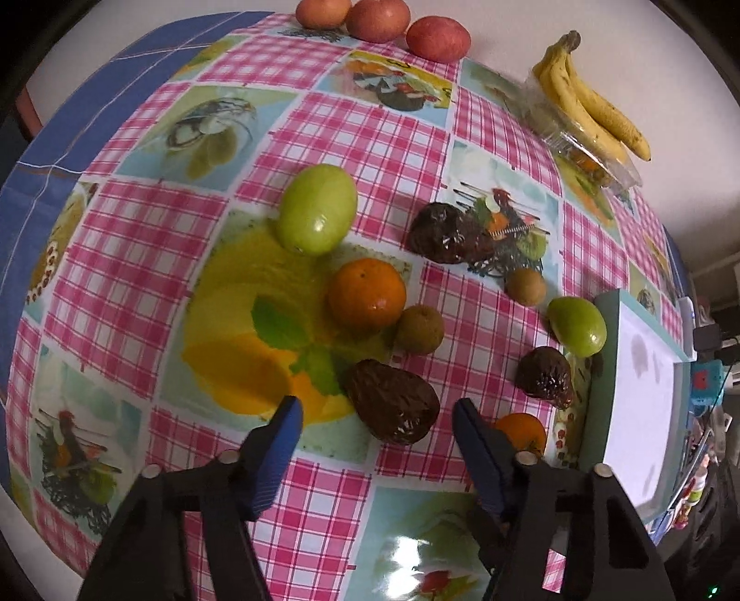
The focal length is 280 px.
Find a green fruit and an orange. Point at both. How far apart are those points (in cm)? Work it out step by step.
Green fruit: at (319, 201), depth: about 12.0 cm
Orange: at (366, 295), depth: about 12.5 cm
Gap in the image plane: about 4.9 cm
Depth gap = 12.5 - 12.0 = 0.5 cm
Distance = sqrt(gap in the image plane^2 + depth gap^2) = sqrt(4.9^2 + 0.5^2) = 4.9 cm
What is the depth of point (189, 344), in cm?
12.5
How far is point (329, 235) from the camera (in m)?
0.13
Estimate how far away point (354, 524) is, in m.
0.12
